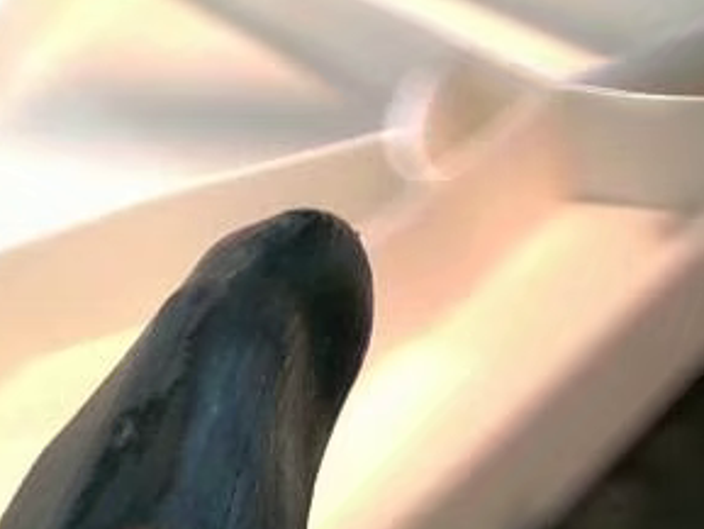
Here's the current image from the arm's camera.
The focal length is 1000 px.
Question: Distance of the surface at (624, 113) from camera < 30 centimetres? (yes/no)
Answer: Yes

Question: distance from camera to the surface at (612, 74), in centimeters? Tell me briefly.
Answer: Maybe 17.1 centimetres.

Question: Need depth of the surface at (188, 459) from the camera. Measure in centimeters. Tell me briefly.
Answer: Somewhere near 6.5 centimetres.

Question: Which is the closer of the two, the surface at (352, 340) or the surface at (120, 427)? Tell me briefly.
Answer: The surface at (120, 427), by the look of it.

Question: Please report the distance between the lens and the surface at (261, 271). Measure in centimeters. Tell me briefly.
Answer: The surface at (261, 271) sits about 8.4 centimetres away.

Question: Now find how far the surface at (612, 74) is from the surface at (261, 266). Measure in centimeters. Tell me briefly.
Answer: I get 10.7 centimetres.

